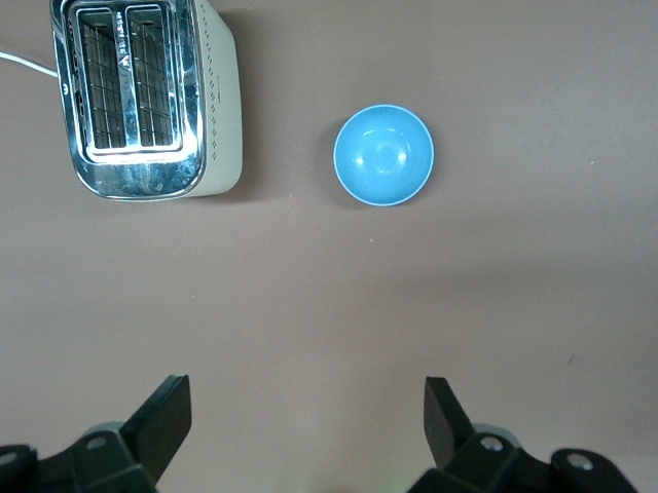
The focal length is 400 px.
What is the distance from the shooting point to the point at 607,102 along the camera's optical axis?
56.7cm

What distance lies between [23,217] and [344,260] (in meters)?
0.519

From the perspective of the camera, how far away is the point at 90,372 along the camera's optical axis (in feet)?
2.207

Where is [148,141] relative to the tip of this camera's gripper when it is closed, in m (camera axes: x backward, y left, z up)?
(-0.284, 0.198, 0.187)

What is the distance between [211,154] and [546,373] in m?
0.603

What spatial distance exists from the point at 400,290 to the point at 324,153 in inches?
9.51

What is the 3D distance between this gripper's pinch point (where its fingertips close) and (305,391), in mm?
528

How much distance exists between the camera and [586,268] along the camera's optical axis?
60.8cm

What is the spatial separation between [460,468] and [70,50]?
53.7 centimetres

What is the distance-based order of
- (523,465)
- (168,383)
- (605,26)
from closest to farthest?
(523,465)
(168,383)
(605,26)

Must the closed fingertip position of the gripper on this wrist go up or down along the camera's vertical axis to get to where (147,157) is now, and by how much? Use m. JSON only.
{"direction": "up", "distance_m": 0.165}

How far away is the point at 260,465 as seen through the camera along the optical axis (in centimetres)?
68.9

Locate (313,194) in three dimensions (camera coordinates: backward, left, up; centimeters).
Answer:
(-61.0, 2.9, 8.6)

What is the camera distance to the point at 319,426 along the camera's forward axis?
0.671 m

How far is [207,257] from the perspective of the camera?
631mm

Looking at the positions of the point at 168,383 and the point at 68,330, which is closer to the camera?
the point at 168,383

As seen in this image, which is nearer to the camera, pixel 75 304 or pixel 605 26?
pixel 605 26

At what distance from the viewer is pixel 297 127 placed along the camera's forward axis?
0.594 meters

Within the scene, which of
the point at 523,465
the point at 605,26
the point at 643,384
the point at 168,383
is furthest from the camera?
the point at 643,384

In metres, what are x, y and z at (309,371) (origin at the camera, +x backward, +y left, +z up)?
(-0.655, 0.037, -0.198)

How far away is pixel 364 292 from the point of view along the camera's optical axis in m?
0.630

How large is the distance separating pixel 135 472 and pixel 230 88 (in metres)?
0.520

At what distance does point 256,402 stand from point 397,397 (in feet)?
0.773

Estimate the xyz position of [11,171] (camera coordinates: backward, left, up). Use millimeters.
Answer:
(-619, 502, 125)

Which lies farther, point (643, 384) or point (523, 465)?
point (643, 384)

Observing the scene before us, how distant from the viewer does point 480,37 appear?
56.1cm

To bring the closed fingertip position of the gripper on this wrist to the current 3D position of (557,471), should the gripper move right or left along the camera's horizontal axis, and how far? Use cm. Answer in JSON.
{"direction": "right", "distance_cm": 6.5}
